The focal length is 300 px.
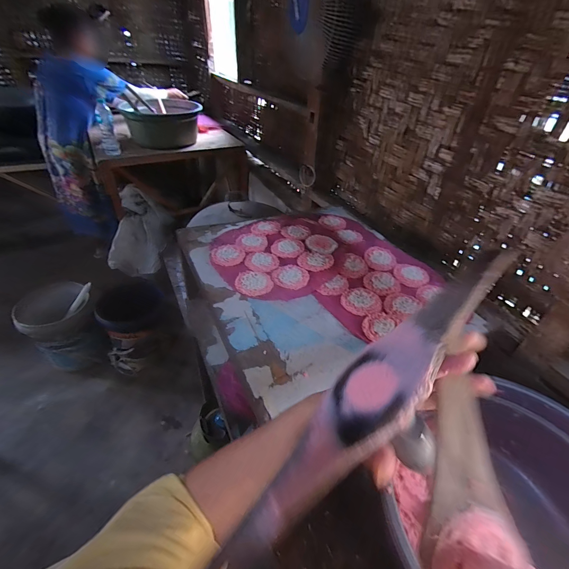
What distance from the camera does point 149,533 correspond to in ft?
0.818

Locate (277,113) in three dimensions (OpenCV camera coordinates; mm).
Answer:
(-34, -889, 1566)

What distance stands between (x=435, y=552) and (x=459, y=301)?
0.513 feet

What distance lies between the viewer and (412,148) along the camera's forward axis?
0.905 metres

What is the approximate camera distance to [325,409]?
0.217 metres

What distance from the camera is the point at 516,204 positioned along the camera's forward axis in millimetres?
701

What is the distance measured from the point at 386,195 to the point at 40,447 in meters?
1.721

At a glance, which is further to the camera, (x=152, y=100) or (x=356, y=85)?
(x=152, y=100)

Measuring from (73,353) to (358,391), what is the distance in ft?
5.654

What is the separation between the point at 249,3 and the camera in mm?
1424

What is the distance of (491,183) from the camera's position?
735 mm

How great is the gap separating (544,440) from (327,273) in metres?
0.528

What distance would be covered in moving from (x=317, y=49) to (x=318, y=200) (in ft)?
1.800

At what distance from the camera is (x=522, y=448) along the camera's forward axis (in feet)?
1.976

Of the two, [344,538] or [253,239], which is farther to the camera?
[253,239]

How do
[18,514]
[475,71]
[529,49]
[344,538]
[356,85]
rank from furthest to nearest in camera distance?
[18,514] → [356,85] → [475,71] → [529,49] → [344,538]

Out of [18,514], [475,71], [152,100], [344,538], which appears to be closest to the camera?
[344,538]

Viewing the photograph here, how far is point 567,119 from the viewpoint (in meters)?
0.580

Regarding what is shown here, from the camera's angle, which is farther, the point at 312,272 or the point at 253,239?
the point at 253,239

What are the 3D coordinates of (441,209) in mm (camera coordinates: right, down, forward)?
(460, -222, 884)

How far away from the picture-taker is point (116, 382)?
5.064ft

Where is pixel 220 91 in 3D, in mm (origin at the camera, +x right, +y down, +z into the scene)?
(-443, -1341, 2090)

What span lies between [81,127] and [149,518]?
1937mm
